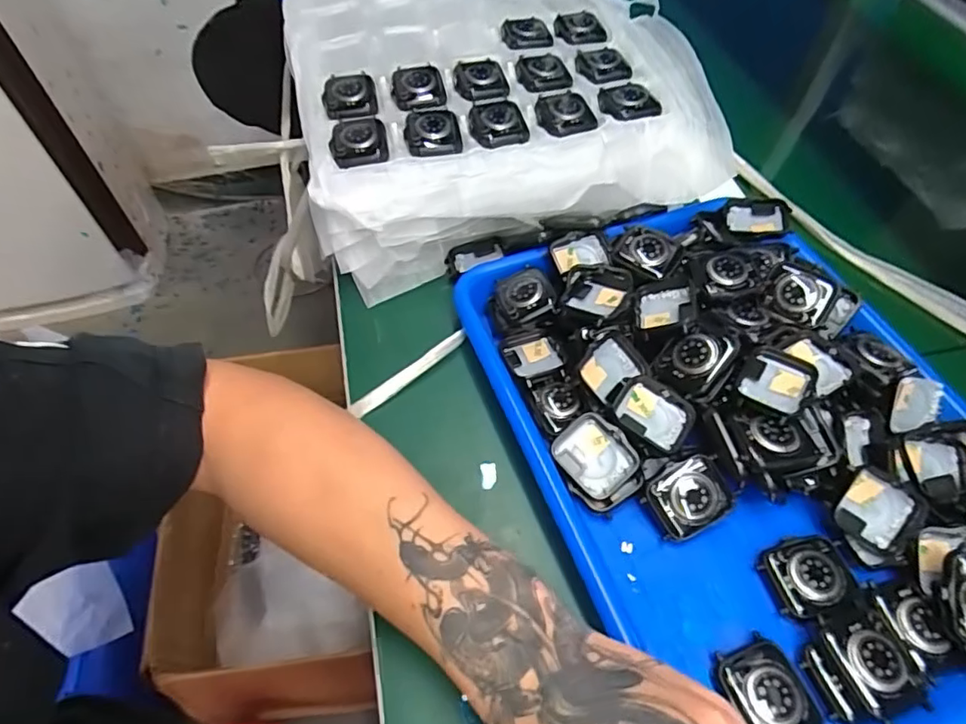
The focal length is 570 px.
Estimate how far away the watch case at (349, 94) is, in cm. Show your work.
Endpoints: (321, 97), (376, 97)
Actual span ≈ 4.2 cm
Span in the image = 376 - 321 = 55 px
Distance from the camera = focal length · actual span / span in the image = 570 · 4.2 / 55 = 43.5 cm
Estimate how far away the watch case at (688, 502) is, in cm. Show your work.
Endpoints: (653, 514), (720, 477)
Actual span ≈ 4.2 cm
Span in the image = √((720 - 653)² + (514 - 477)²) = 77 px
Distance from the camera = focal length · actual span / span in the image = 570 · 4.2 / 77 = 31.1 cm
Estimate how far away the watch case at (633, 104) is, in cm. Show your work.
Endpoints: (601, 111), (658, 101)
Actual span ≈ 4.3 cm
Span in the image = √((658 - 601)² + (111 - 101)²) = 58 px
Distance from the camera = focal length · actual span / span in the image = 570 · 4.3 / 58 = 42.3 cm
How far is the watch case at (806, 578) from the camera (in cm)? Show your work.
Endpoints: (782, 540), (825, 612)
Actual span ≈ 4.3 cm
Span in the image = √((825 - 782)² + (612 - 540)²) = 84 px
Distance from the camera = focal length · actual span / span in the image = 570 · 4.3 / 84 = 29.2 cm
